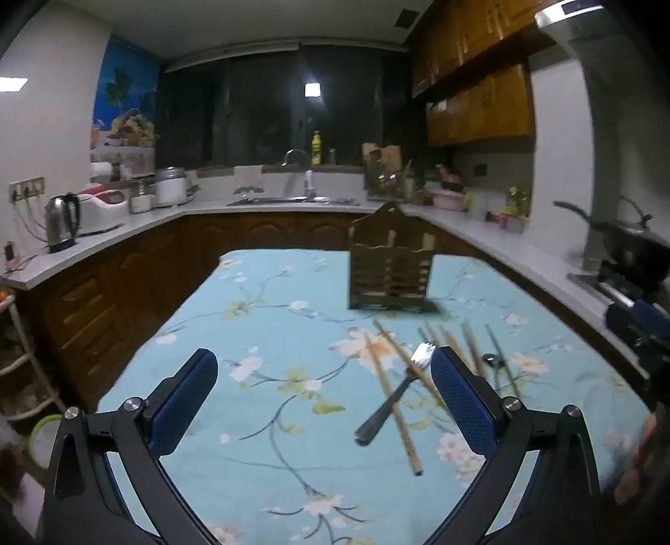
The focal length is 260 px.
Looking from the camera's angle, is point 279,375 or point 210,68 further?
point 210,68

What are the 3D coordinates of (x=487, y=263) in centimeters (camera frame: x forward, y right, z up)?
(75.3, 56.5, 4.2)

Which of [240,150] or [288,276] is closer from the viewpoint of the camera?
[288,276]

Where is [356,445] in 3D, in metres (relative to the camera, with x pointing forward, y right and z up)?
(0.205, 0.032, -0.160)

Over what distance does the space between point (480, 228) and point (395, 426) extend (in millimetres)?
1108

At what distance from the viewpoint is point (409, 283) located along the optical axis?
0.432m

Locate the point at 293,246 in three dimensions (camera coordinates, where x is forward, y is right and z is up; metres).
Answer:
(1.493, -0.169, 0.166)

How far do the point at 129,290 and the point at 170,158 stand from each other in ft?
5.224

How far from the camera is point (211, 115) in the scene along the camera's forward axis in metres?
1.815

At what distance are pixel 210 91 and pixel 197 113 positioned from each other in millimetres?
245

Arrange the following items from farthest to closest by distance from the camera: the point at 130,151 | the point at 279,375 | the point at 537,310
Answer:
the point at 130,151, the point at 537,310, the point at 279,375

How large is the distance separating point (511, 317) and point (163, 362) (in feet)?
1.970

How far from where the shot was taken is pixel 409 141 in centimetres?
185.8

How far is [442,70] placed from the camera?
109.9 centimetres

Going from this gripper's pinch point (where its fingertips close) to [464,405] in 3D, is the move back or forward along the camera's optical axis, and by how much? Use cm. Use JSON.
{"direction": "back", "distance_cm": 5.8}

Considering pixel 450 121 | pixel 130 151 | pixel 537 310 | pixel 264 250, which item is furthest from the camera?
pixel 130 151

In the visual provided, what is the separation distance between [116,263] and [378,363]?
3.615 feet

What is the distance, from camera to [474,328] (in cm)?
38.4

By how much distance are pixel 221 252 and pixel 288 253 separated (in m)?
0.931

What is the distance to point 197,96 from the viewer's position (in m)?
1.732

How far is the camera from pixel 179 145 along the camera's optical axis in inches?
73.97

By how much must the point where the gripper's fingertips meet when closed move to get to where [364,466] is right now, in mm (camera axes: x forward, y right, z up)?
(51, 37, -135)

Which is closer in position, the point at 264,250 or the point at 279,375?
the point at 279,375

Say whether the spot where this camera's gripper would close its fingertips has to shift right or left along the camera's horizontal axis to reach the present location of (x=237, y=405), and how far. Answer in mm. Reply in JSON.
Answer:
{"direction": "left", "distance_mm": 92}

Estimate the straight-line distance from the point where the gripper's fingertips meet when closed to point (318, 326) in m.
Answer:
0.275

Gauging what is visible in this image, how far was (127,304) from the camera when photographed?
0.925 m

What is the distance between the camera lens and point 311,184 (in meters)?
1.767
